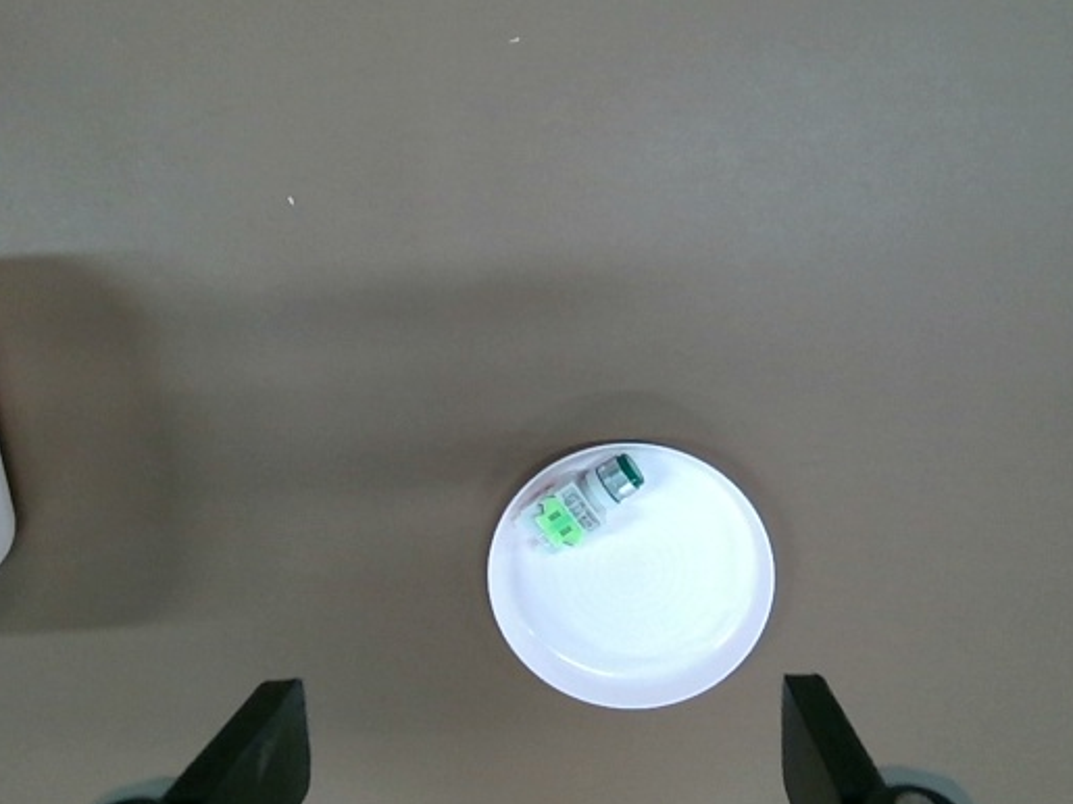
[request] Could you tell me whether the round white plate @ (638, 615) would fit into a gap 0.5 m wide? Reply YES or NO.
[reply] YES
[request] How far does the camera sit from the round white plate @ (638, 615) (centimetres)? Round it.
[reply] Its depth is about 54 cm.
